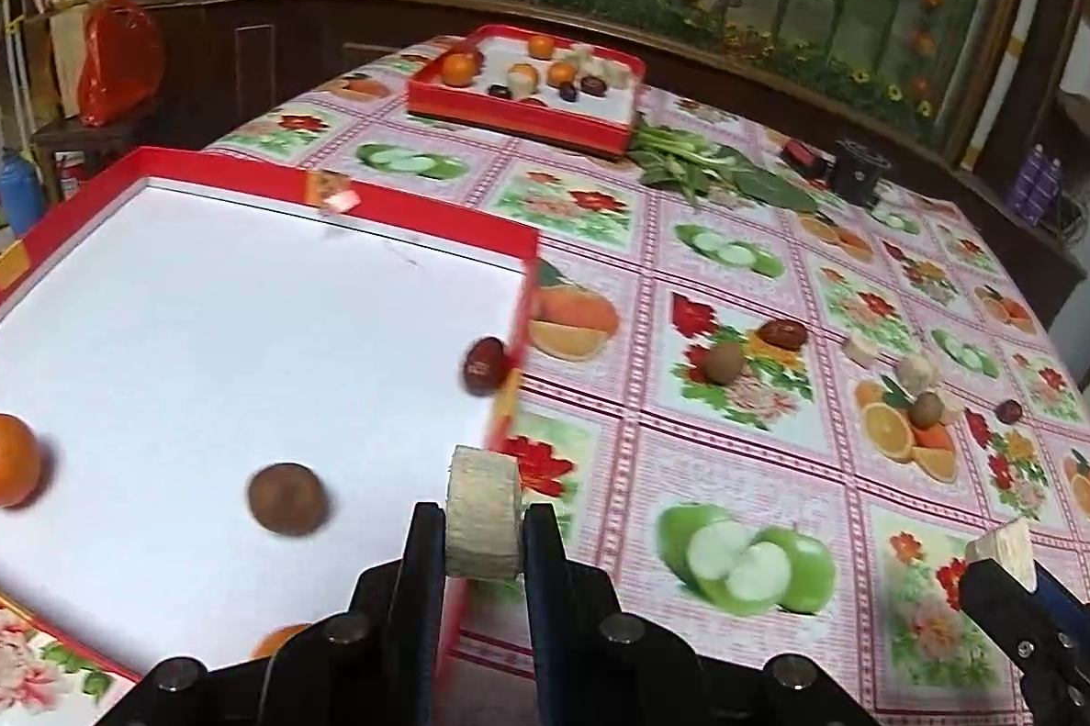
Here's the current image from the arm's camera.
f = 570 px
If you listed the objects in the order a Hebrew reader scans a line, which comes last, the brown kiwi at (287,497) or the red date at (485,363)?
The brown kiwi.

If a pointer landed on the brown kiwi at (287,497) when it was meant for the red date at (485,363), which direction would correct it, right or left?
Right.

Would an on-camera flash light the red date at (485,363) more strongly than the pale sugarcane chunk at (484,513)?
No.

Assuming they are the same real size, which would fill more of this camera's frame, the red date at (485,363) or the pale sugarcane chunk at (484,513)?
The pale sugarcane chunk.

